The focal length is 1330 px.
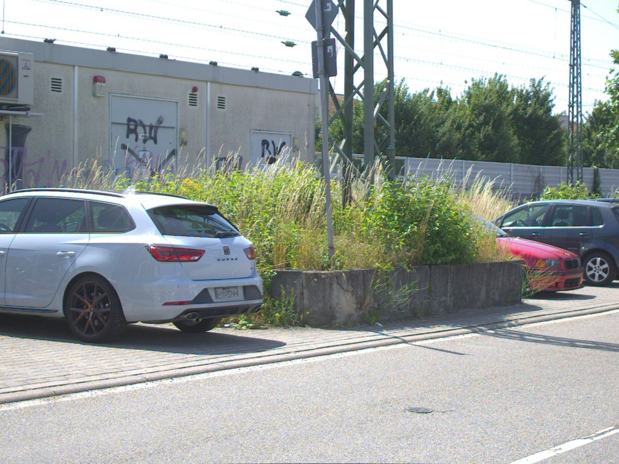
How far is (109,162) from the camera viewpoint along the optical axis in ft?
66.9

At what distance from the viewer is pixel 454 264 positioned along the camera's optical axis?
16.1 m

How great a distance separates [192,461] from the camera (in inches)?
302

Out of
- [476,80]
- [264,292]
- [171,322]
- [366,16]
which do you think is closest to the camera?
[171,322]

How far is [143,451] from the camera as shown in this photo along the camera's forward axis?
25.9 feet

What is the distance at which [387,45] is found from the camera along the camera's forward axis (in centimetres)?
1703

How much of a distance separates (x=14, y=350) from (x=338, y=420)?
164 inches

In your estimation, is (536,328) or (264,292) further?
(536,328)

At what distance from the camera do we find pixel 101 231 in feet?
41.9

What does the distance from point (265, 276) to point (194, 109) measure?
9.26m

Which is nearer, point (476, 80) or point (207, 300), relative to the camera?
point (207, 300)

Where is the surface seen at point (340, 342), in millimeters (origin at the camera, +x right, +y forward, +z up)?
(315, 13499, -1113)

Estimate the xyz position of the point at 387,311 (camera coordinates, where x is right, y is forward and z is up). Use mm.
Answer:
(881, 14916, -893)

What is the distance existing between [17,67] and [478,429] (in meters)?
11.3

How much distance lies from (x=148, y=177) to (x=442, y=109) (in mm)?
50364

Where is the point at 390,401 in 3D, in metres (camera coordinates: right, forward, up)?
(0.62, 10.10, -1.28)

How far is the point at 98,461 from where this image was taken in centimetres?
750

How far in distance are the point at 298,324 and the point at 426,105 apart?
2160 inches

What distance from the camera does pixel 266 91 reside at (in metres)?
23.4

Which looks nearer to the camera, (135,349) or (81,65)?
(135,349)

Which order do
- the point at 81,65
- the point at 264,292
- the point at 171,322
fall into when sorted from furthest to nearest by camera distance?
the point at 81,65, the point at 264,292, the point at 171,322

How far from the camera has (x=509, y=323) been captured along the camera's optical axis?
1624cm

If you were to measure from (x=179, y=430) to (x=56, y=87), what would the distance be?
1175cm
